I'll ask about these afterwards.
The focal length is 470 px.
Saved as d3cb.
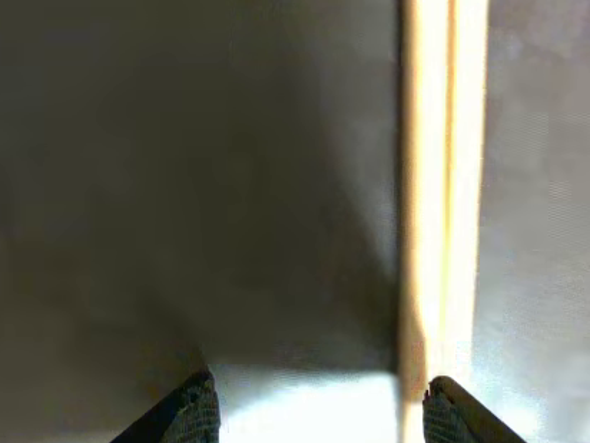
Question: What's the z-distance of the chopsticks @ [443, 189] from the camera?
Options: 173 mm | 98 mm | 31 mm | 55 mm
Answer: 98 mm

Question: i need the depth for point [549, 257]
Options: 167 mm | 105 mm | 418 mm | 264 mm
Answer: 105 mm

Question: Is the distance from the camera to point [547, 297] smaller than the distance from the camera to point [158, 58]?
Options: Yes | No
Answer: No

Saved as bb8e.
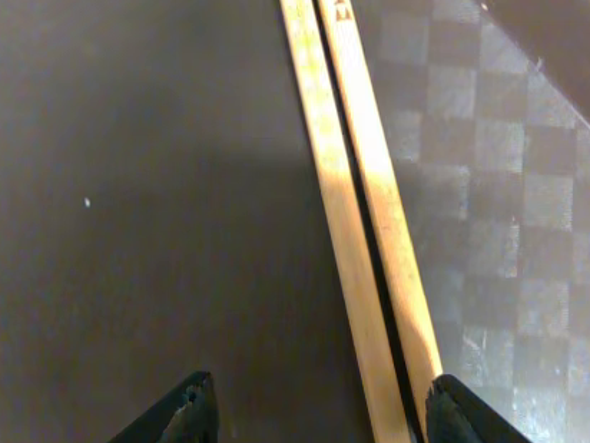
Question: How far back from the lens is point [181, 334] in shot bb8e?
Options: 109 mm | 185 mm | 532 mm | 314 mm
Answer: 109 mm

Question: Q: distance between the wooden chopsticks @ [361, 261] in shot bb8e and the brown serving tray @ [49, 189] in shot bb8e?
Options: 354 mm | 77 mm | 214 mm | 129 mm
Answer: 77 mm

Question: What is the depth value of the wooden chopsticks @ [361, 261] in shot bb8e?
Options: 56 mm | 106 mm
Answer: 106 mm

